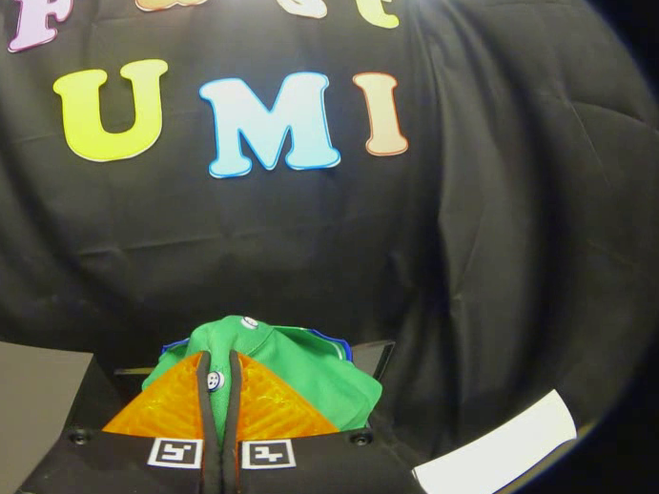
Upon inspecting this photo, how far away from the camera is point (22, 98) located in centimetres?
43.2

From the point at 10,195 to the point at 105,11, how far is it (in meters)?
0.71

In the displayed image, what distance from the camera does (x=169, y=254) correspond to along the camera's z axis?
779mm

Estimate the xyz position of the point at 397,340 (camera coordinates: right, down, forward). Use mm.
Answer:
(301, 433, 1226)

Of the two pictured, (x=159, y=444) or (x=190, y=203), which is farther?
(x=190, y=203)

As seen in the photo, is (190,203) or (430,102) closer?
(190,203)

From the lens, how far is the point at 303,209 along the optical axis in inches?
34.31

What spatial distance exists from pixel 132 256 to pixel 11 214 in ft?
1.35

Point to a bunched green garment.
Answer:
[311, 366]

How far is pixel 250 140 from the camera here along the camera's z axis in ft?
2.51

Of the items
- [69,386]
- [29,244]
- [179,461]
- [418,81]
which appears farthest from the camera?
[418,81]

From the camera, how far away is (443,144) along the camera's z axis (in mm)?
926

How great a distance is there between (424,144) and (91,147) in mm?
1028

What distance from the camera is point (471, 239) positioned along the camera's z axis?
900 millimetres

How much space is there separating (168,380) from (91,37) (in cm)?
99.5

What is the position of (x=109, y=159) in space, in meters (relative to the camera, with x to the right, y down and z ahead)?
(-0.570, -0.272, 0.648)

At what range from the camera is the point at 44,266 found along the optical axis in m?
0.63

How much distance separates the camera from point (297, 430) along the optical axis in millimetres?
82
